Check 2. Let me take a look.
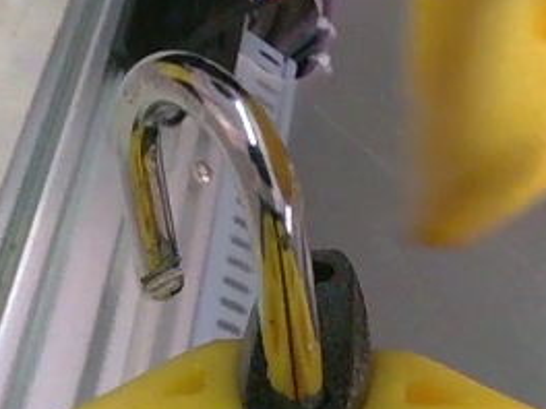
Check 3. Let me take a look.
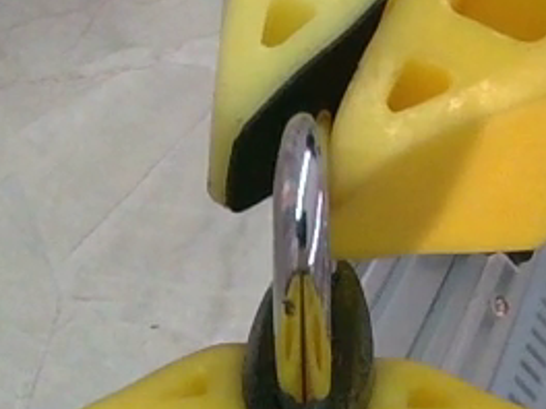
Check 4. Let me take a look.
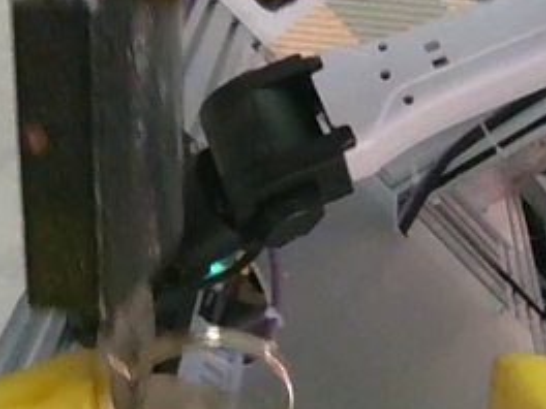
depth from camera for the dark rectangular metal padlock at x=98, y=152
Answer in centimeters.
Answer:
6.7
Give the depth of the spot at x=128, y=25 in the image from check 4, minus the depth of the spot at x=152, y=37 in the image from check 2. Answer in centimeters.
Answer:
-32.5
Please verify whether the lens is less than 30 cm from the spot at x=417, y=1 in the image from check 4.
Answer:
No
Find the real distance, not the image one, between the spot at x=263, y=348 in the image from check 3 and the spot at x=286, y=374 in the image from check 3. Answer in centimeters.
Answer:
0.9
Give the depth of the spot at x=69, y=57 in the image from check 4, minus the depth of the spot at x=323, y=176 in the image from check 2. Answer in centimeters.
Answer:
-41.8
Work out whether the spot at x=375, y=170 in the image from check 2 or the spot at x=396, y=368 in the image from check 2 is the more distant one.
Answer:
spot at x=375, y=170 in the image from check 2
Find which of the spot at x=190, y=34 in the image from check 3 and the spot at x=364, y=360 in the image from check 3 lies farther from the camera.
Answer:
spot at x=190, y=34 in the image from check 3
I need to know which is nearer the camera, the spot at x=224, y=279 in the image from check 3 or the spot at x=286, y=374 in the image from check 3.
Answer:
spot at x=286, y=374 in the image from check 3
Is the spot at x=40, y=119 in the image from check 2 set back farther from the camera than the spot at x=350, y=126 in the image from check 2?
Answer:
No
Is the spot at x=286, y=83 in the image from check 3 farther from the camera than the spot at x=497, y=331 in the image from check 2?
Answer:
No
